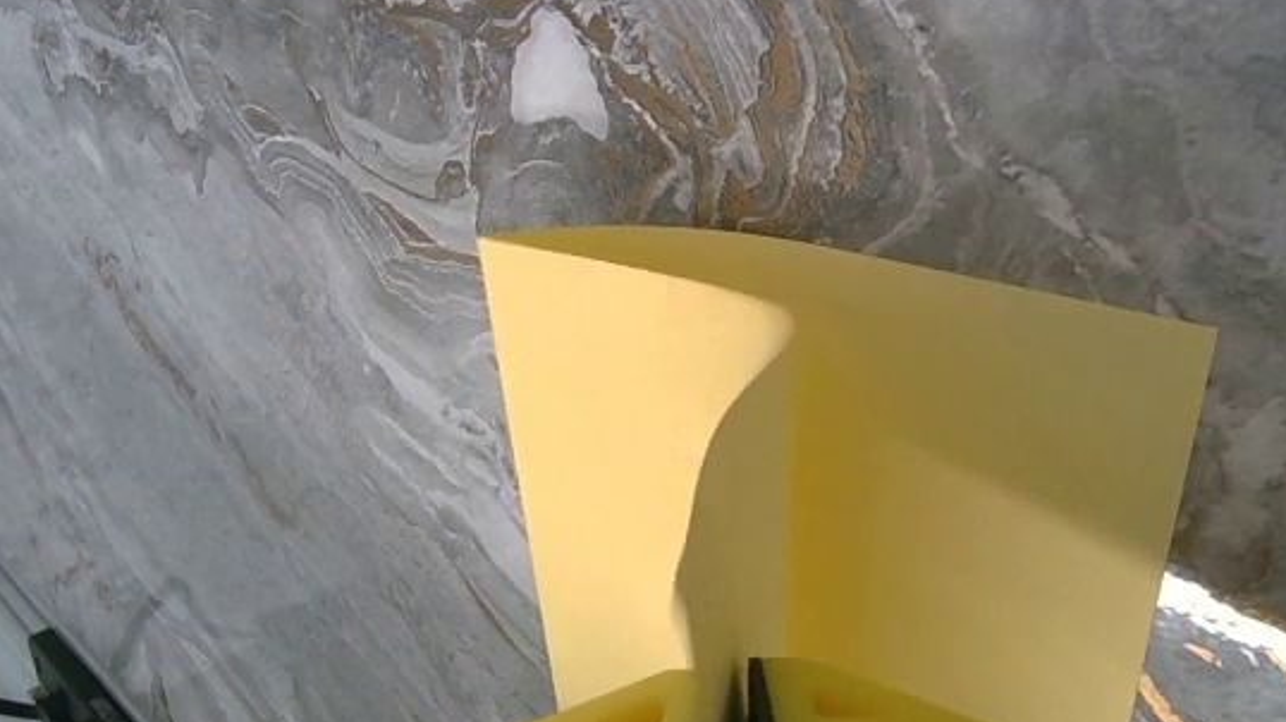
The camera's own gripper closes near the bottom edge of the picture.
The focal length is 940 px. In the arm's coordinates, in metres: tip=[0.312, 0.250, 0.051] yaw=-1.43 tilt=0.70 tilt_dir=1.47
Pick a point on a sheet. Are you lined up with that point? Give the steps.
Sheet: at (988, 498)
Where the gripper would land if lowered straight down: (903, 571)
Gap right in the picture: about 0.010 m
Gap up in the picture: about 0.013 m
Picture right, in the arm's axes = (cos(yaw), sin(yaw)) = (cos(-1.43), sin(-1.43)) = (0.140, -0.990)
Picture up, in the arm's axes = (-sin(yaw), cos(yaw)) = (0.990, 0.140)
Move = gap right * picture right + gap up * picture up = 0.010 * (0.140, -0.990) + 0.013 * (0.990, 0.140) = (0.014, -0.008) m
New position = tip + move = (0.312, 0.250) + (0.014, -0.008) = (0.326, 0.242) m
Length of the move = sqrt(0.014^2 + (-0.008)^2) = 0.016 m
Lined up (within 0.02 m)? 0.016 < 0.02, so yes
